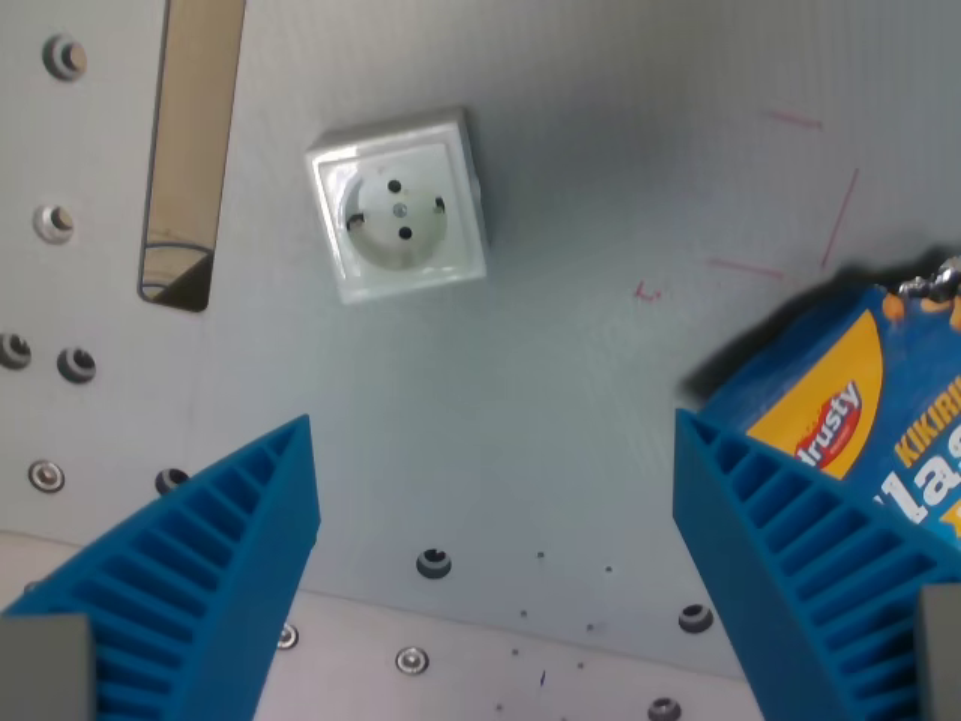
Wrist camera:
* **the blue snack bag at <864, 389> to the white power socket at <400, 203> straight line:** 21.6 centimetres.
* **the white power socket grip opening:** 6.3 centimetres.
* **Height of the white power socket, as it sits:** 4.7 centimetres.
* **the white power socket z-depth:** 37.1 centimetres.
